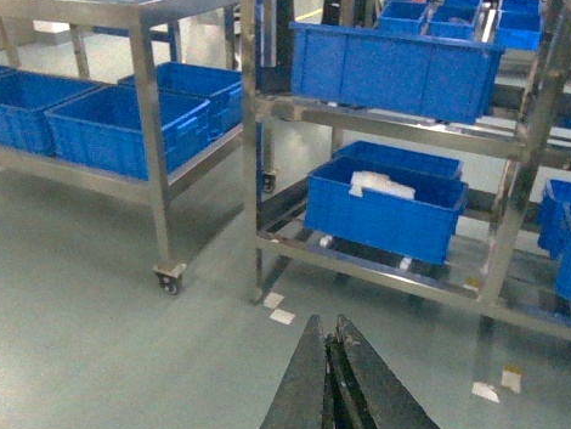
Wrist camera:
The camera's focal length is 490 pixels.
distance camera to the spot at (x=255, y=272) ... 1.5 m
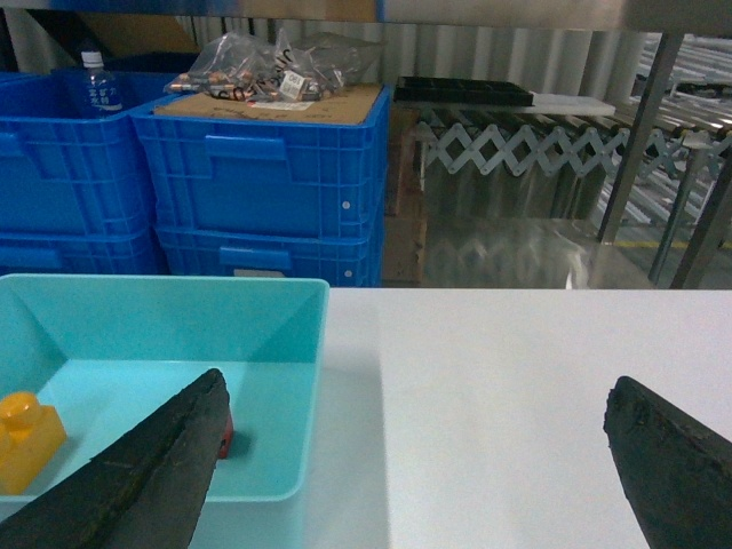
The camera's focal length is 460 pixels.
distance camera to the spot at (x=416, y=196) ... 1.2 m
